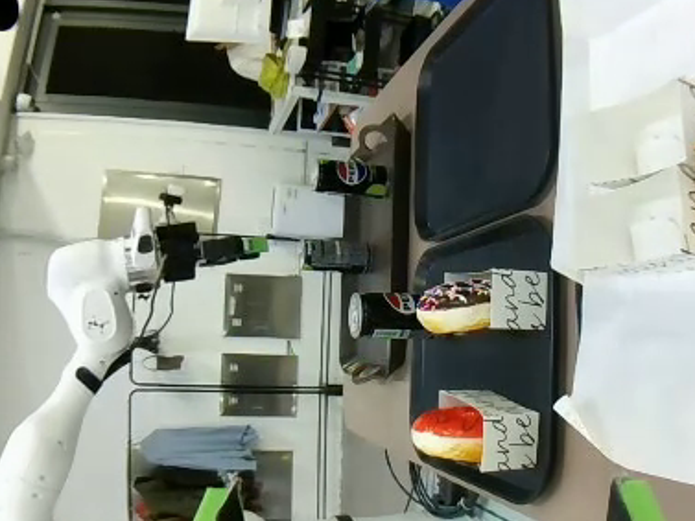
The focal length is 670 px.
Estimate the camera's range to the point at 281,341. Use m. 4.397 metres.
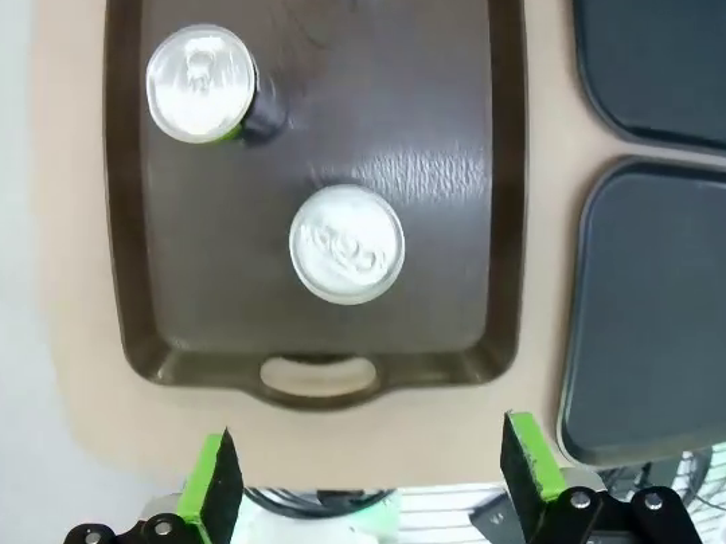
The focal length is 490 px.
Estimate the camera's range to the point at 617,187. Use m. 0.335 metres.
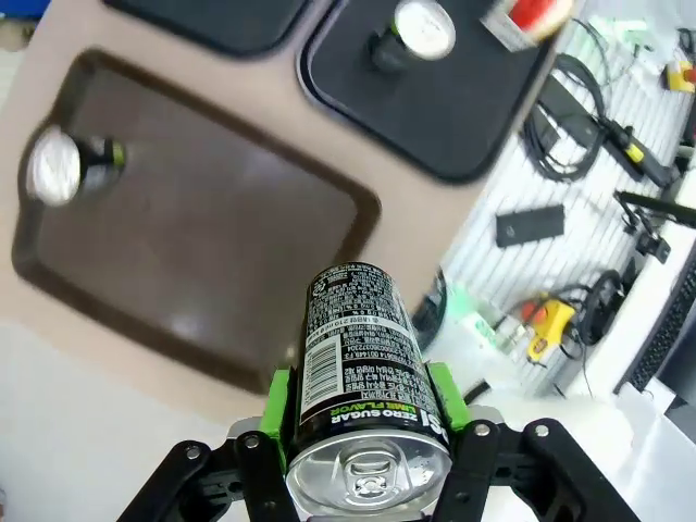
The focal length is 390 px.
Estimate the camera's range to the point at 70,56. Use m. 0.324 metres.
